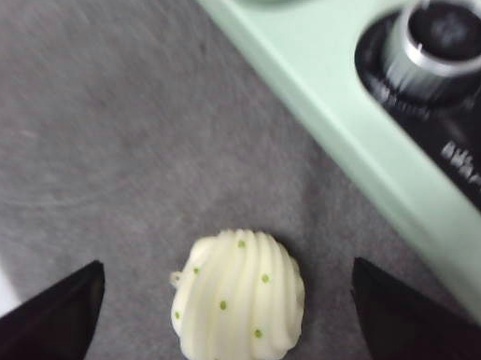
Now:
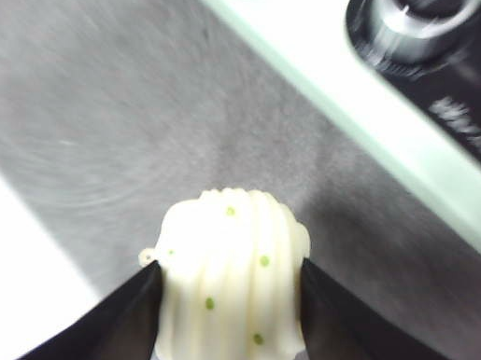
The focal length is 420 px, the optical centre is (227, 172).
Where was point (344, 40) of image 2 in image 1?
[350, 71]
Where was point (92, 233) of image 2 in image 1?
[38, 238]
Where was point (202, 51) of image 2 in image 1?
[196, 65]
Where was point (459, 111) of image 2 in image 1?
[463, 158]
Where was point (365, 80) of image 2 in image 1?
[370, 114]
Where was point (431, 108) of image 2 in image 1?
[436, 150]
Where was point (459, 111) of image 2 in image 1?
[464, 158]
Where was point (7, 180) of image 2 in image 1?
out of view
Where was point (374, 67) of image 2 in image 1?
[380, 101]
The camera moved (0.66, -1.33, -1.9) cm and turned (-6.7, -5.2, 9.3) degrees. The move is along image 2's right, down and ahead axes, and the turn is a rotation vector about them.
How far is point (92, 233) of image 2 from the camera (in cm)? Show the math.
Same point in image 1: (38, 238)
Lens distortion: small
With the camera's turn undone = (38, 238) rotated by (6.7, 5.2, -9.3) degrees = (93, 212)
Parallax in y = 212 - 233 = -21 px
Pixels from centre = 212 - 172 = 40 px
Depth = (focal length * move down - pixels from centre * move ahead) / parallax = (420 * (-1.33) - 40 * (-1.9)) / (-21) = (-558.6 - (-76)) / (-21) = -482.6 / (-21) = 23.0 cm
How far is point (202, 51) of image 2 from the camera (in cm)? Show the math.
Same point in image 1: (196, 65)
Lens distortion: small
With the camera's turn undone = (196, 65) rotated by (6.7, 5.2, -9.3) degrees = (212, 15)
Parallax in y = 15 - 51 = -36 px
Pixels from centre = 15 - 172 = -157 px
Depth = (focal length * move down - pixels from centre * move ahead) / parallax = (420 * (-1.33) - (-157) * (-1.9)) / (-36) = (-558.6 - 298.3) / (-36) = -856.9 / (-36) = 23.8 cm
